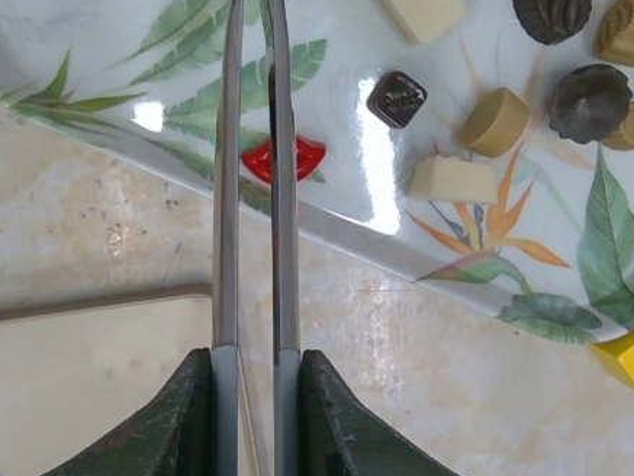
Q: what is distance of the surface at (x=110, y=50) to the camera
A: 23.7 cm
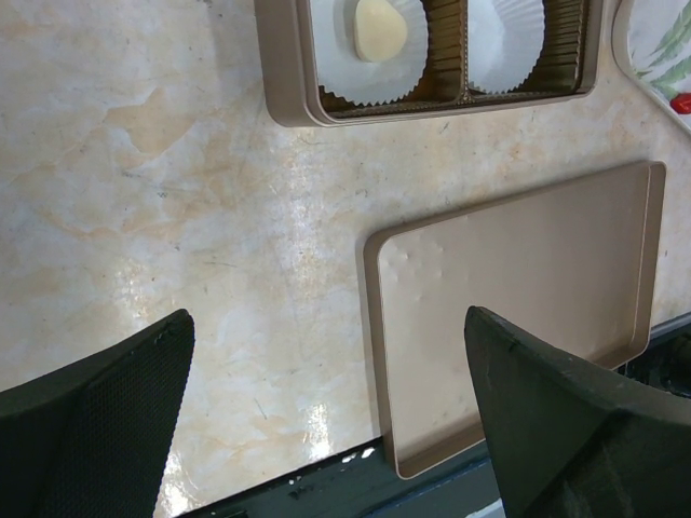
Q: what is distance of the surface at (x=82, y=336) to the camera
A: 24.2 cm
